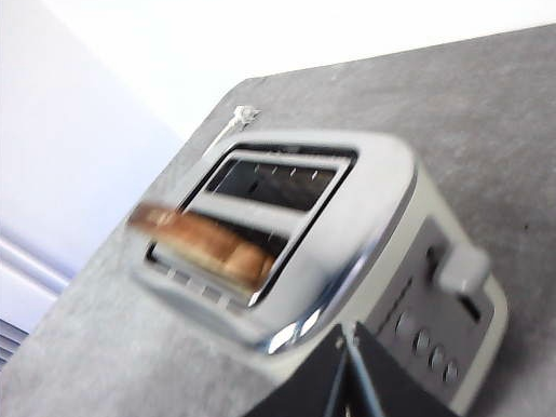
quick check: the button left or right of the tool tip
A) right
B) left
A
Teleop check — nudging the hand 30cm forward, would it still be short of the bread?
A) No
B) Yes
A
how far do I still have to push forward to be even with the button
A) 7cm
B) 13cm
B
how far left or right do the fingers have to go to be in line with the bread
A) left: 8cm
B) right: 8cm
A
